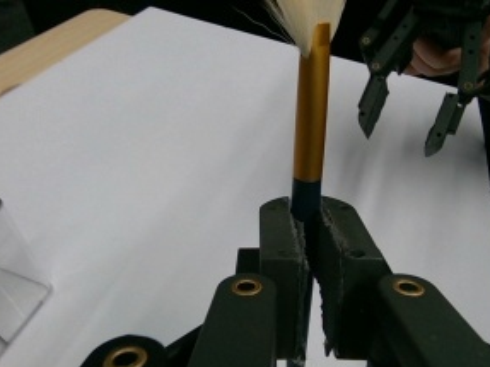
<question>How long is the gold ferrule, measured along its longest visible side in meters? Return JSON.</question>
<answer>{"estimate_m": 0.036}</answer>
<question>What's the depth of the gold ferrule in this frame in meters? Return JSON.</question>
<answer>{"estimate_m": 0.087}</answer>
